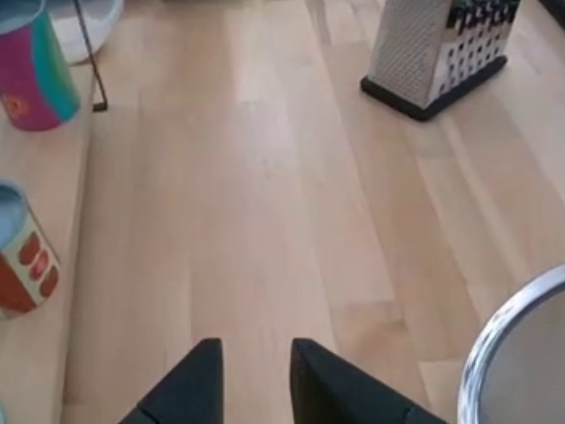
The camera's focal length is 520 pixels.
> Measured horizontally, which side edge of the photo is a longer distance from the box grater: left or right?
A. right B. left
B
> Which vertical edge of the picture, right or left, is nearest to the box grater?
A. right B. left
A
